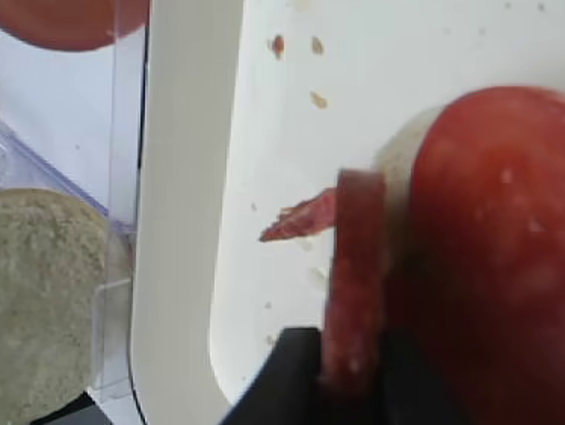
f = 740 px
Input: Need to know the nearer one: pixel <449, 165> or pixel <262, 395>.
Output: pixel <262, 395>
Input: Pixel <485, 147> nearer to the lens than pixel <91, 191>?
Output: Yes.
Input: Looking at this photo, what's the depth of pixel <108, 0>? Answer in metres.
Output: 0.216
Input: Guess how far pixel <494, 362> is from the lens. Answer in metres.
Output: 0.129
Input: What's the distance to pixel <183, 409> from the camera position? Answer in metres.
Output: 0.245
